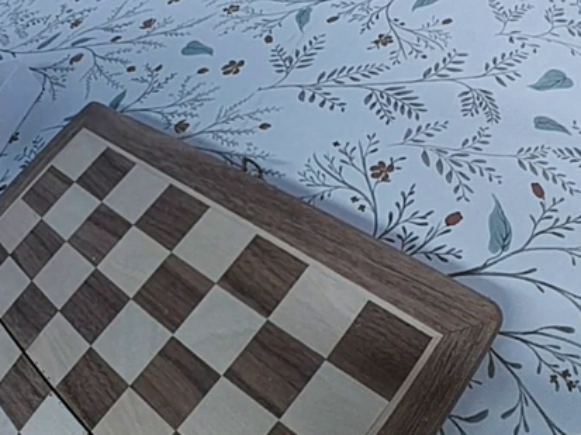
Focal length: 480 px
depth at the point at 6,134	13.7 inches
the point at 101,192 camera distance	10.1 inches
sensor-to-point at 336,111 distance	11.2 inches
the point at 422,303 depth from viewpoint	7.3 inches
